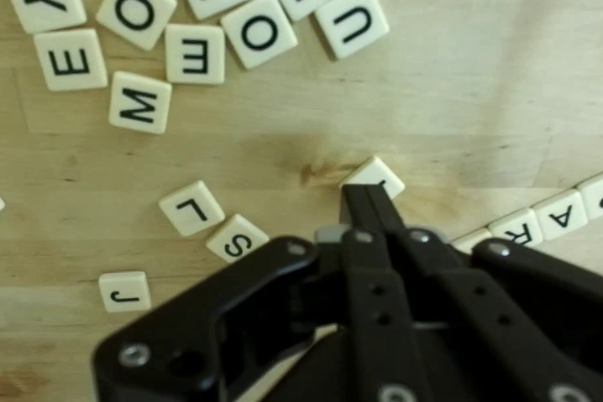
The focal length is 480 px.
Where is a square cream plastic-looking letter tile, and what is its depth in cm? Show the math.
Location: (193, 210)
Edge pixels: (170, 220), (214, 198)
Size in pixels = sqrt((214 - 170)^2 + (220 - 198)^2) = 49 px
Actual size: about 1.9 cm
Distance = focal length * actual size / size in pixels = 480 * 1.9 / 49 = 18.6 cm
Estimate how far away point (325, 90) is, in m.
0.17
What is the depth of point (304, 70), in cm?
16.3
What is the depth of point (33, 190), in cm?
17.7
